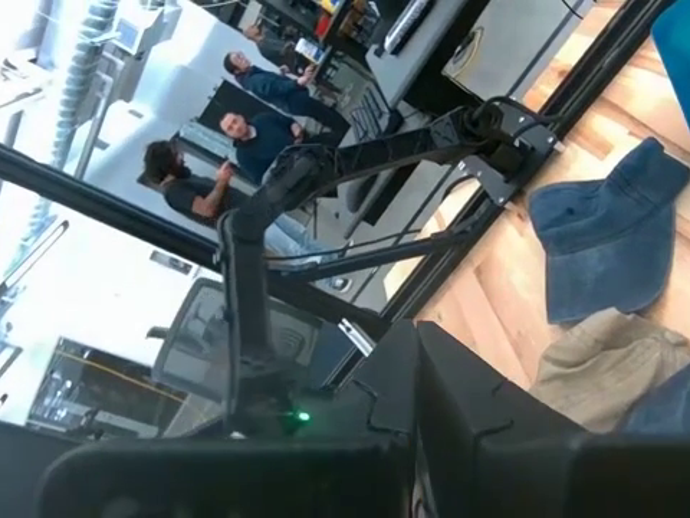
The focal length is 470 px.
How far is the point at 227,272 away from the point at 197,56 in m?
4.955

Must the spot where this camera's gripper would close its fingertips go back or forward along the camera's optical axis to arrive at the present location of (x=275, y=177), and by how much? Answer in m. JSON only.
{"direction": "forward", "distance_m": 0.394}

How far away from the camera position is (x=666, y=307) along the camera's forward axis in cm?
40.6

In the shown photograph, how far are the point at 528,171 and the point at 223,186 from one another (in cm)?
282.7

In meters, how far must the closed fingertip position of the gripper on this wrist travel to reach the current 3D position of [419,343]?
0.020

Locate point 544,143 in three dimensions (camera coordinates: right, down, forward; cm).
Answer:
(28.4, -16.5, 64.5)

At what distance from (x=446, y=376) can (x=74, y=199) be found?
2.330ft

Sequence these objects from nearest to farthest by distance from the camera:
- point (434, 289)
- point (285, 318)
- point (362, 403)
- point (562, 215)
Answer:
1. point (362, 403)
2. point (562, 215)
3. point (434, 289)
4. point (285, 318)

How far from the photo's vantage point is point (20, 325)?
4725 mm

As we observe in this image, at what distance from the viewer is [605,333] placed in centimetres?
43.8

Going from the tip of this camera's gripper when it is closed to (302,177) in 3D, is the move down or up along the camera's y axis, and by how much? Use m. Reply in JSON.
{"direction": "up", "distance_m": 0.107}

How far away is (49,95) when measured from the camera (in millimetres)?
4704

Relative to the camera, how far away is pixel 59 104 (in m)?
4.801

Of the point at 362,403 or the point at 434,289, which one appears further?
the point at 434,289

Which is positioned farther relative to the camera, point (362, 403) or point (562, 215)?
point (562, 215)

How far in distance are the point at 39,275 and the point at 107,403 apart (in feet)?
4.765

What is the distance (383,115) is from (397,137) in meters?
0.595

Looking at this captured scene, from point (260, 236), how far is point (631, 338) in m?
0.381

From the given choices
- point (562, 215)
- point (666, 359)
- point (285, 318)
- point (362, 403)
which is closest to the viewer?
point (362, 403)

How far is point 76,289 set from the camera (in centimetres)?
486.8

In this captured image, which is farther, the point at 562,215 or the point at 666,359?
the point at 562,215

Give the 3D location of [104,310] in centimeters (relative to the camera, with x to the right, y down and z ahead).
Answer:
(-245.7, 52.4, 489.7)

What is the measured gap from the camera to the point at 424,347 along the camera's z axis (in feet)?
0.285

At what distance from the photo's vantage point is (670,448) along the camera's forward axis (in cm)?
3.4

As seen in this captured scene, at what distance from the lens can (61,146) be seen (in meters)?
5.045

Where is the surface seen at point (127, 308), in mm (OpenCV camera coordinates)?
(-2260, 518, 4974)

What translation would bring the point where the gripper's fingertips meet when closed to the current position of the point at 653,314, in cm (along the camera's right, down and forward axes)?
(27.2, 3.3, 30.7)
